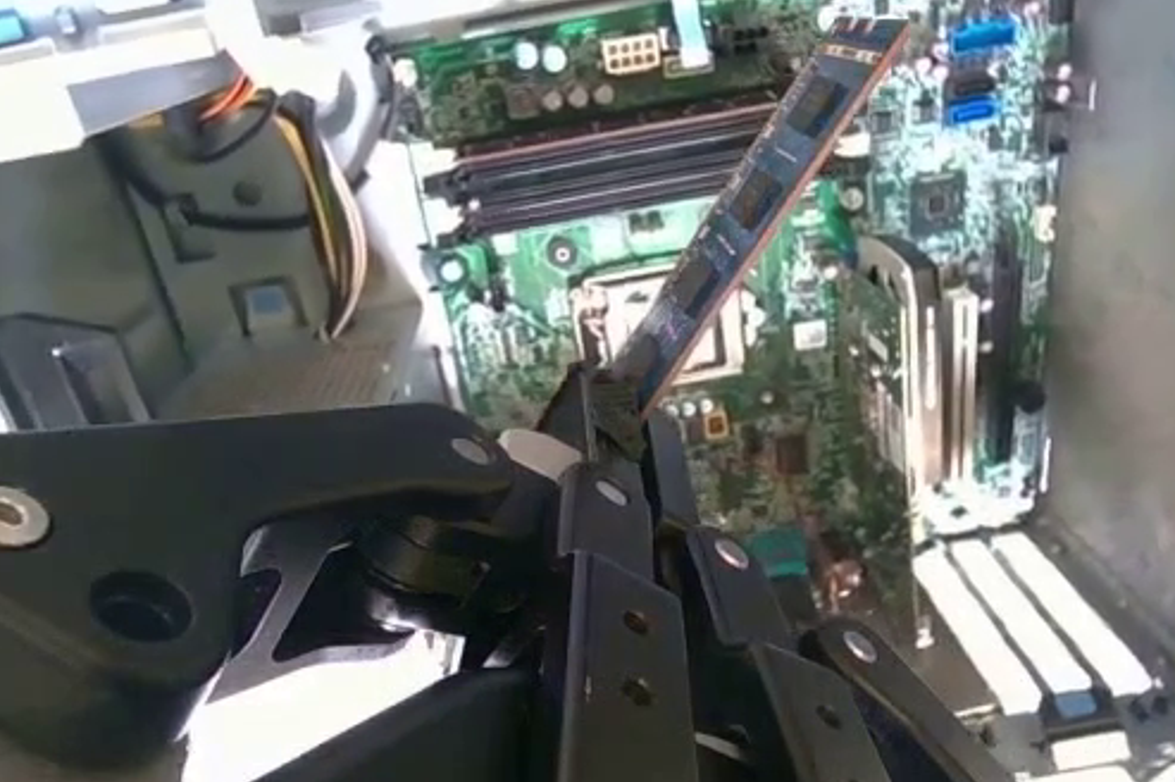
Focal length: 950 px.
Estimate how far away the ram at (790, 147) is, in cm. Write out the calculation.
Actual size: about 6.7 cm
Opposite edges: (629, 379), (880, 19)
Size in the image = sqrt((880 - 629)^2 + (379 - 19)^2) = 439 px
Distance from the camera = focal length * actual size / size in the image = 950 * 6.7 / 439 = 14.5 cm
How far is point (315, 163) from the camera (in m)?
0.344
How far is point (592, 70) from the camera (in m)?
0.332
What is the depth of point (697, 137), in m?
0.340
